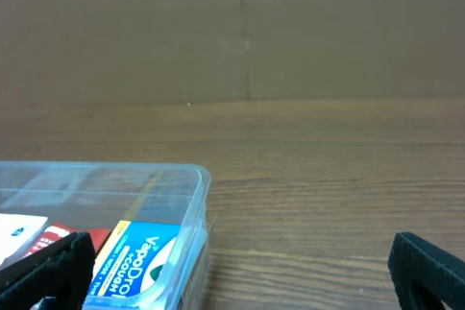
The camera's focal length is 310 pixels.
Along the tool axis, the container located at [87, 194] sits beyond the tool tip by 18.9 centimetres.
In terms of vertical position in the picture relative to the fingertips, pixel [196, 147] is further up.
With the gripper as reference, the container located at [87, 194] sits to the left.
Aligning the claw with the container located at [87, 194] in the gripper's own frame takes 15.3 centimetres left and 11.3 centimetres down.
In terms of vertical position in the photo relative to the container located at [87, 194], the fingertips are further down.
